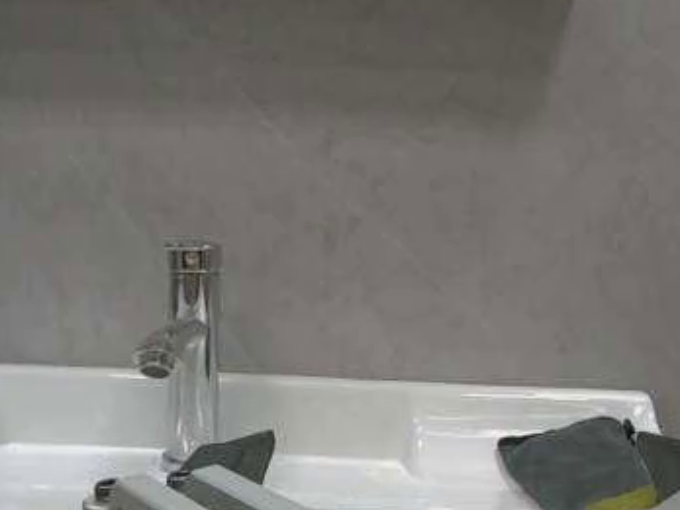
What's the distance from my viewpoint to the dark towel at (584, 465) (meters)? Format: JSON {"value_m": 0.556}
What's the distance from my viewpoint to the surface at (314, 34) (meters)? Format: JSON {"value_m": 0.700}
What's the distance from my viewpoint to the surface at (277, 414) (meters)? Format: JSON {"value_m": 0.685}
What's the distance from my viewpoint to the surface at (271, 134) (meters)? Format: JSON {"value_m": 0.705}
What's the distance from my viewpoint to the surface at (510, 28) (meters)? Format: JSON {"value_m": 0.687}
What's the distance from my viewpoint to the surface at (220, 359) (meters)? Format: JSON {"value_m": 0.713}
